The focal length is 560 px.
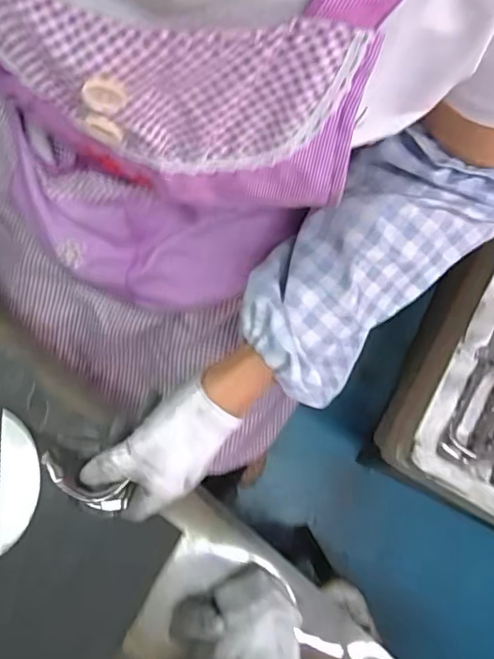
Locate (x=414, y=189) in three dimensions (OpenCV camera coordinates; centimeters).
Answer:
(10.9, -9.4, 38.5)

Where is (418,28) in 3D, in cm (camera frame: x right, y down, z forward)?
(7.0, -12.5, 23.8)

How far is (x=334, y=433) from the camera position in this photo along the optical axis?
4.312ft

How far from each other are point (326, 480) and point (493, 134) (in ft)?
3.309

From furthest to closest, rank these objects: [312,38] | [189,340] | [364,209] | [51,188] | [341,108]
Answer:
[189,340], [51,188], [364,209], [341,108], [312,38]

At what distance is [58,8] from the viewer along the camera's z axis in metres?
0.211

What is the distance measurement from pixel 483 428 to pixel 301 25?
528 mm

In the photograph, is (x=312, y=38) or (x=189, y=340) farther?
(x=189, y=340)

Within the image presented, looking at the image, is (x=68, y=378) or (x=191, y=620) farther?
(x=68, y=378)

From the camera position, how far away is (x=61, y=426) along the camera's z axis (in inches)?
17.93

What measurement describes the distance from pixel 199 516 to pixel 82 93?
338 mm

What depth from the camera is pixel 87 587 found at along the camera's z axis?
0.433 meters

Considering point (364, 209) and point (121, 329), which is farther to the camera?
point (121, 329)

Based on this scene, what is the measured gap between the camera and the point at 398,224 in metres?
0.387

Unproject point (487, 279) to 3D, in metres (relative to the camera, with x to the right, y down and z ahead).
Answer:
(0.248, -0.055, 0.625)

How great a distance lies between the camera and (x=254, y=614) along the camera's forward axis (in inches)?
15.38

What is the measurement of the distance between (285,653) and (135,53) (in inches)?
14.58

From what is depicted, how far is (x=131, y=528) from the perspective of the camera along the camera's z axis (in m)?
0.444

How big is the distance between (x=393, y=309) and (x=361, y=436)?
92.9cm

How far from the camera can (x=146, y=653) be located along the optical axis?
426 millimetres

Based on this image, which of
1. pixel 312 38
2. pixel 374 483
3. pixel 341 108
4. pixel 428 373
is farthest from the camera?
pixel 374 483

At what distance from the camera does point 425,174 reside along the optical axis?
0.373 meters

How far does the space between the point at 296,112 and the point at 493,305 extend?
43.6cm
